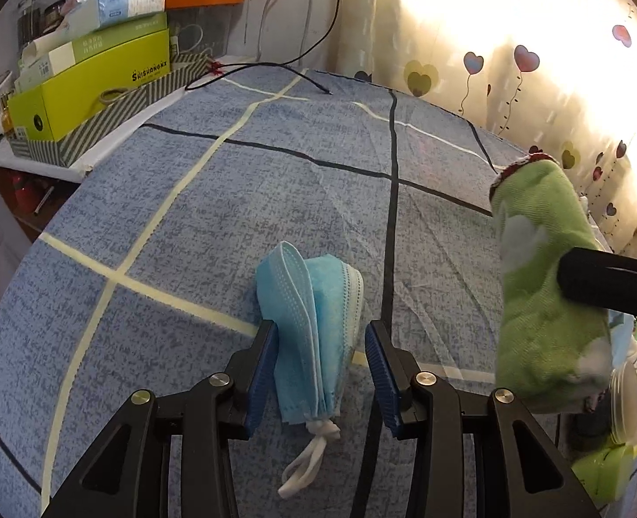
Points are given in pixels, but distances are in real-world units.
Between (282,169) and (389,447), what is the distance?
20.6cm

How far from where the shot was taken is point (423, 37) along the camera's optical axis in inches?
13.57

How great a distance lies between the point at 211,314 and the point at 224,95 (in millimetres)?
289

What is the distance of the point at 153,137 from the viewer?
0.698 ft

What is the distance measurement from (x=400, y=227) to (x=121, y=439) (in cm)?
20.2

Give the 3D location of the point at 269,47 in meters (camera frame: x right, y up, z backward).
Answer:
(-0.112, 0.485, -0.472)

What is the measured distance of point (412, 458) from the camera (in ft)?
0.337

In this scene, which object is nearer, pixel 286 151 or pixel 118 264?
pixel 118 264

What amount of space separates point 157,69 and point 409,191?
454 millimetres

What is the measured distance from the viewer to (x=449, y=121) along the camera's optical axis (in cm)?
38.4

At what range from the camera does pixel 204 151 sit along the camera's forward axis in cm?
21.0

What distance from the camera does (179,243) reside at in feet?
0.504

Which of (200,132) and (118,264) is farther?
(200,132)

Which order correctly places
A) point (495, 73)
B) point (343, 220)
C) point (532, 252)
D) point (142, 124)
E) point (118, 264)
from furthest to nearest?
point (495, 73), point (142, 124), point (343, 220), point (118, 264), point (532, 252)

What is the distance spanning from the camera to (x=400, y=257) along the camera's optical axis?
0.178 meters

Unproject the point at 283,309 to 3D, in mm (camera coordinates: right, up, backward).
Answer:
(-15, -22, -116)

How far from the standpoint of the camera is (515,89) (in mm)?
398

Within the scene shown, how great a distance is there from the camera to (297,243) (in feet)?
0.558

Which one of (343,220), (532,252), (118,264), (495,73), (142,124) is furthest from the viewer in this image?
(495,73)

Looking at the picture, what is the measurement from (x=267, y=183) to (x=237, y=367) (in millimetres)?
148

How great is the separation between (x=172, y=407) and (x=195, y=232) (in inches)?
4.70

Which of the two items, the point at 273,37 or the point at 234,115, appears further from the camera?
the point at 273,37

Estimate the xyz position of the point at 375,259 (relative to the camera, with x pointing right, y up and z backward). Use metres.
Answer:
(0.037, 0.000, -0.173)
